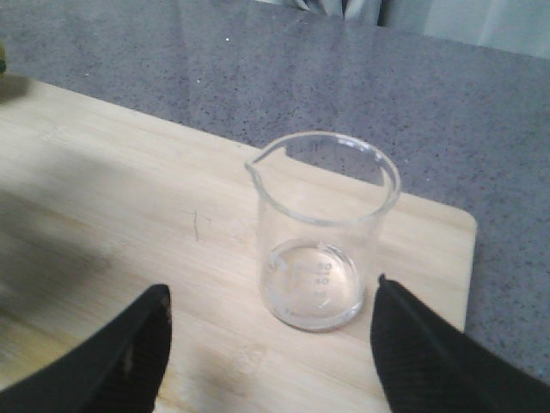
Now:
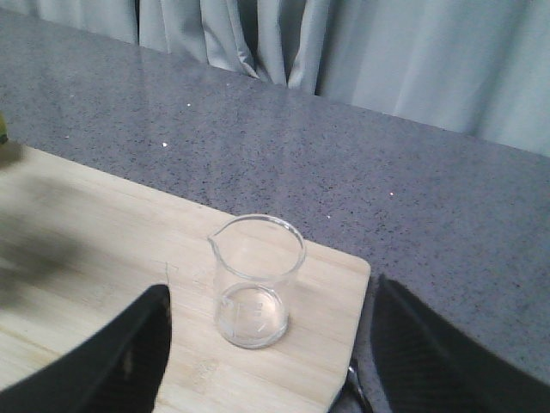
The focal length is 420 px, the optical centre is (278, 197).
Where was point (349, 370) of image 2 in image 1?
hidden
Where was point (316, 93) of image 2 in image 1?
[380, 24]
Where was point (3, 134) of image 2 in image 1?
[1, 61]
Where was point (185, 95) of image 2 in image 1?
[223, 30]
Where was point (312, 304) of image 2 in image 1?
[397, 270]
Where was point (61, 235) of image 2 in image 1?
[64, 179]
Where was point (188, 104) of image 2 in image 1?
[227, 39]
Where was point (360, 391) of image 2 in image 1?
hidden
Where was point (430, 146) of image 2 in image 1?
[530, 78]
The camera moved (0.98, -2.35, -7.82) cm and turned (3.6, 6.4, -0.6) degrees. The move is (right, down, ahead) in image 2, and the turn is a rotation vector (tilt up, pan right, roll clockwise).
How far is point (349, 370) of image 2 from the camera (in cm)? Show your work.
Match in image 1: hidden, so can't triangulate
Depth by eye ≈ 24.1 cm
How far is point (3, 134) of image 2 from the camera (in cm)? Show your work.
Match in image 1: (1, 61)
Lens distortion: small
With the camera's turn undone = (1, 61) rotated by (-3.6, -6.4, 0.6) degrees = (-64, 76)
Shift in x = -64 − 3 = -67 px
Pixels from centre = -64 − 278 = -342 px
Depth = (focal length × move right − pixels from centre × move ahead) / shift = (420 × 0.98 − (-342) × (-7.82)) / (-67) = (411.6 − 2674.44) / (-67) = -2262.84 / (-67) = 33.8 cm
